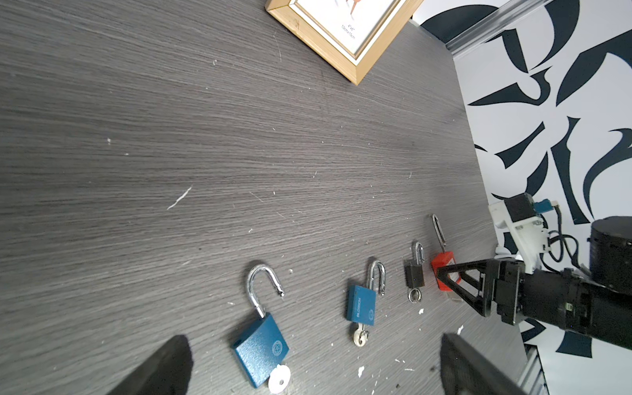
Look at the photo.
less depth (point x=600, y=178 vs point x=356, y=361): Point x=356, y=361.
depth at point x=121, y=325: 6.4 inches.
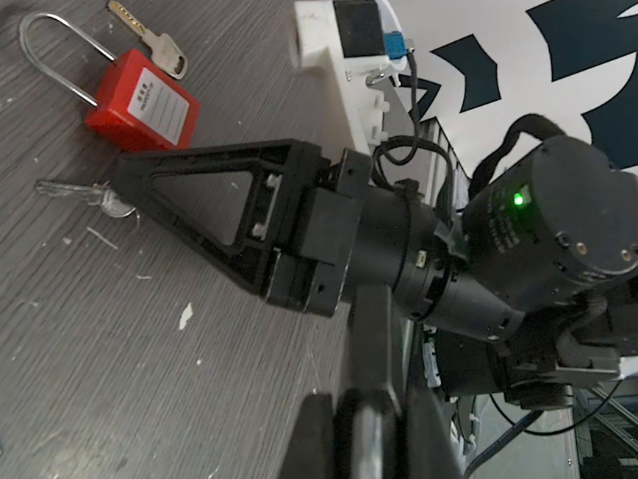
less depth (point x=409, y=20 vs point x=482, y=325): Point x=482, y=325.
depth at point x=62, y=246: 8.7 inches.
